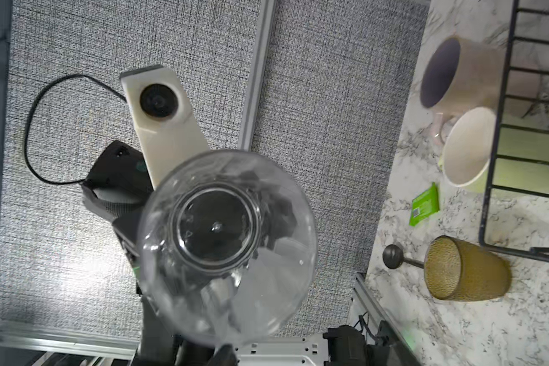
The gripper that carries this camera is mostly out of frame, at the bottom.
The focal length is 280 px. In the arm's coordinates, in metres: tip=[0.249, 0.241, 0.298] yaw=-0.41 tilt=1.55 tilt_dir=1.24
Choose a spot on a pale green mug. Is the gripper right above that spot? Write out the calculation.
Pale green mug: pixel (469, 143)
Where the gripper would land: right of the image
Gap right in the image ≈ 0.025 m, ignoring height (the point only appears left of the landing spot because of the viewpoint)
Gap up in the image ≈ 0.270 m
Image right, in the arm's axes = (cos(yaw), sin(yaw)) = (cos(-0.41), sin(-0.41)) = (0.917, -0.399)
Image up, in the arm's axes = (-sin(yaw), cos(yaw)) = (0.399, 0.917)
Move = gap right × image right + gap up × image up = 0.025 × (0.917, -0.399) + 0.270 × (0.399, 0.917) = (0.131, 0.238) m
Target = tip + move = (0.249, 0.241) + (0.131, 0.238) = (0.380, 0.479) m
Length of the move = √(0.131² + 0.238²) = 0.272 m
Lined up (within 0.02 m)? 0.272 ≥ 0.02, so no
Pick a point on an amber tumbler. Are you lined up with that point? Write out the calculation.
Amber tumbler: pixel (466, 273)
Where the gripper would land: right of the image
Gap right in the image ≈ -0.083 m
Gap up in the image ≈ 0.174 m
Image right, in the arm's axes = (cos(yaw), sin(yaw)) = (cos(-0.41), sin(-0.41)) = (0.917, -0.399)
Image up, in the arm's axes = (-sin(yaw), cos(yaw)) = (0.399, 0.917)
Move = gap right × image right + gap up × image up = -0.083 × (0.917, -0.399) + 0.174 × (0.399, 0.917) = (-0.007, 0.193) m
Target = tip + move = (0.249, 0.241) + (-0.007, 0.193) = (0.242, 0.434) m
Length of the move = √((-0.007)² + 0.193²) = 0.193 m
Lined up (within 0.02 m)? 0.193 ≥ 0.02, so no
